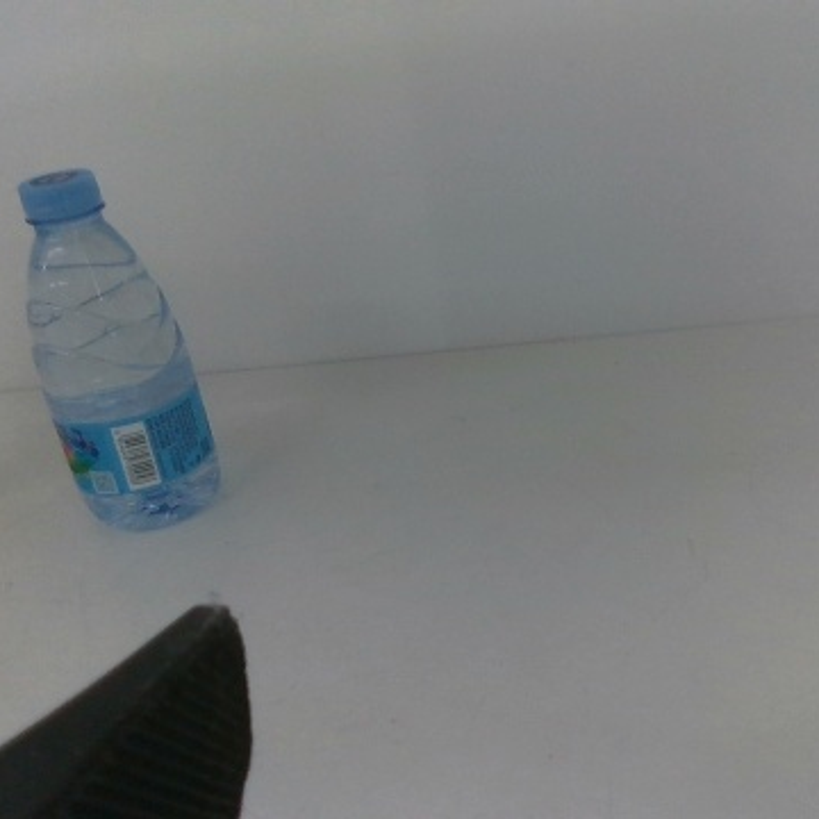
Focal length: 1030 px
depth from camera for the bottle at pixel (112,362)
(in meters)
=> 0.46 m.
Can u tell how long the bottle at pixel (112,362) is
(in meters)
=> 0.17 m.
